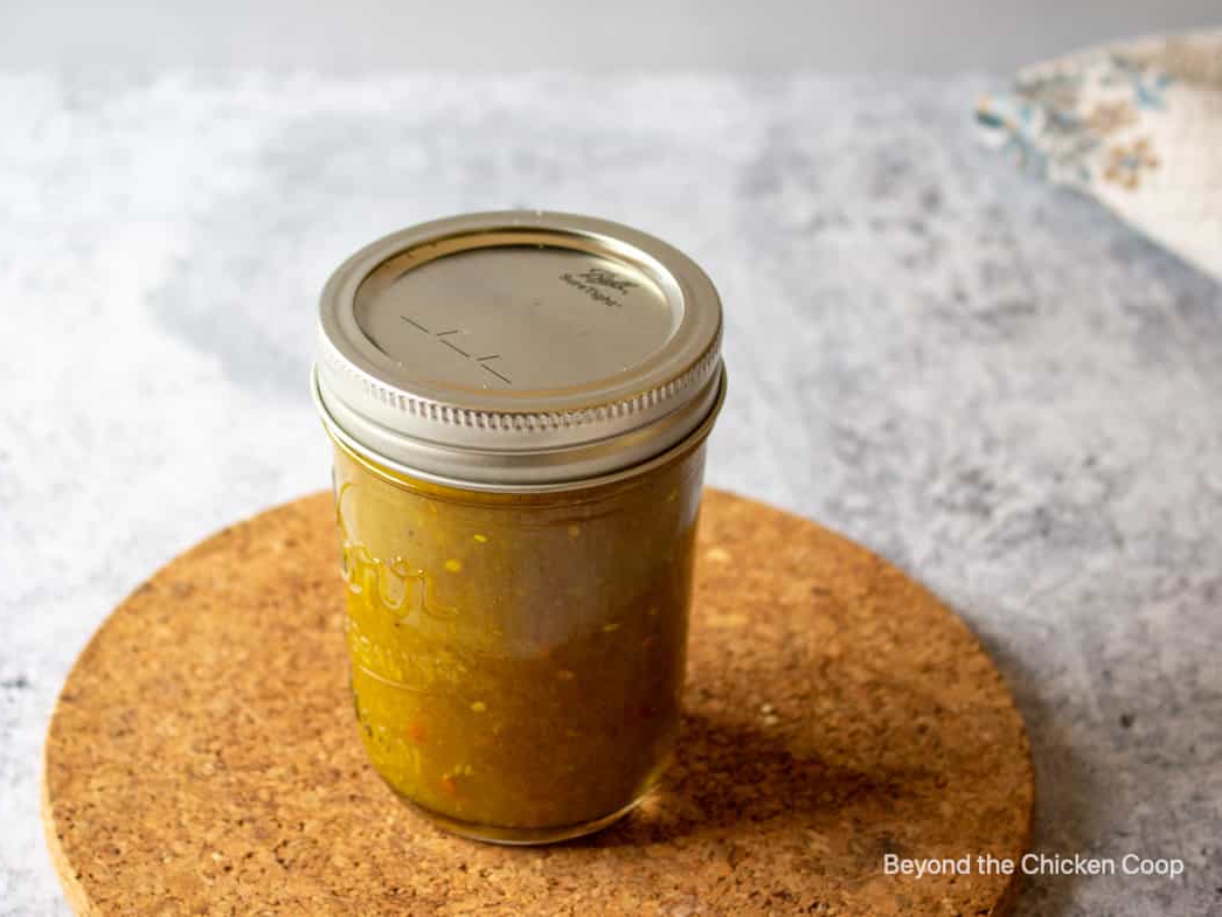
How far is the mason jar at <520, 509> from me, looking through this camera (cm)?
About 43.3 centimeters.

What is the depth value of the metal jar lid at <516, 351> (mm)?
Maybe 447 millimeters.

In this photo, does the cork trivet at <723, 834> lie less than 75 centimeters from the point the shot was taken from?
Yes

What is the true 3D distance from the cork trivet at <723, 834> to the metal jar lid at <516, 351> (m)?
They're about 0.106 meters apart.

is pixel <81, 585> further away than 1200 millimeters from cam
No

